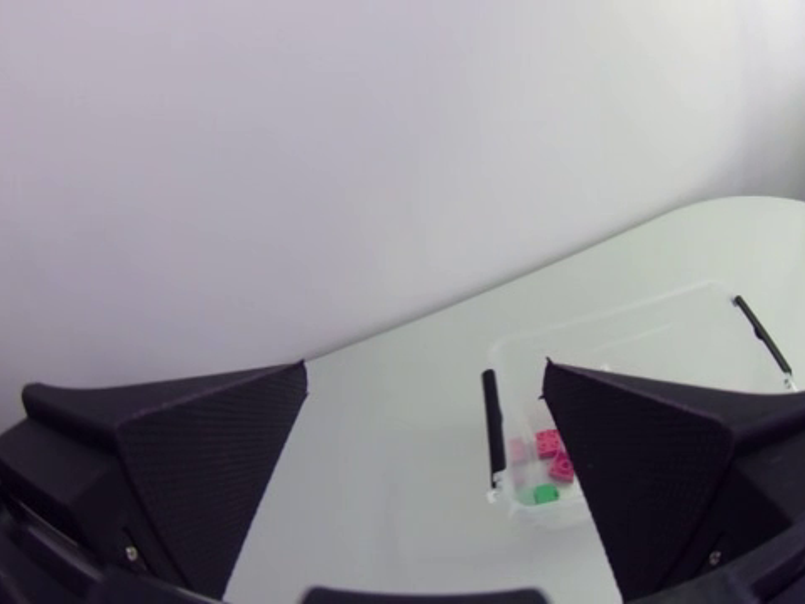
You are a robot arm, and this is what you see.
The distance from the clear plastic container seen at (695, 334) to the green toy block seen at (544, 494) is 0.249 metres.
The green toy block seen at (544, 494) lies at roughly 0.363 metres from the camera.
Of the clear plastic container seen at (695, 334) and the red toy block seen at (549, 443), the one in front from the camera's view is the clear plastic container.
